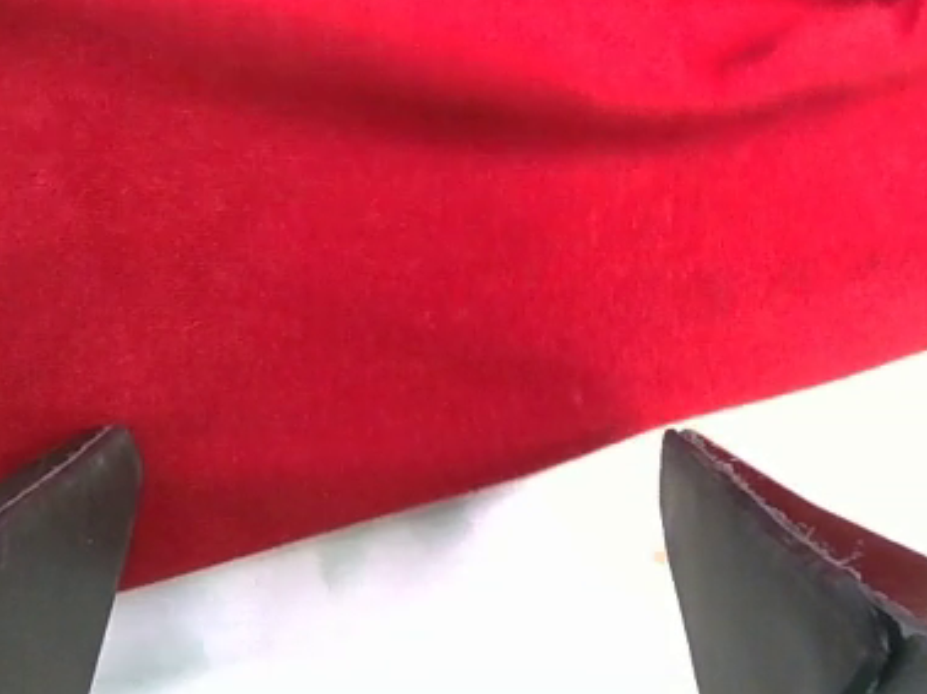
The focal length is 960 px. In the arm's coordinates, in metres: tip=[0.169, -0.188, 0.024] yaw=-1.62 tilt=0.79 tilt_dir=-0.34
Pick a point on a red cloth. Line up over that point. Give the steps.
Red cloth: pixel (381, 67)
Going straight down, the gripper lands at: (376, 436)
Error right in the image ≈ -0.001 m
Error up in the image ≈ 0.059 m
Image right, in the arm's axes = (cos(yaw), sin(yaw)) = (cos(-1.62), sin(-1.62)) = (-0.049, -0.999)
Image up, in the arm's axes = (-sin(yaw), cos(yaw)) = (0.999, -0.049)
Move = error right · image right + error up · image up = -0.001 · (-0.049, -0.999) + 0.059 · (0.999, -0.049) = (0.059, -0.002) m
Target = tip + move = (0.169, -0.188) + (0.059, -0.002) = (0.228, -0.190) m
Length of the move = √(0.059² + (-0.002)²) = 0.059 m
Lined up before moving (within 0.02 m)? 0.059 ≥ 0.02, so no
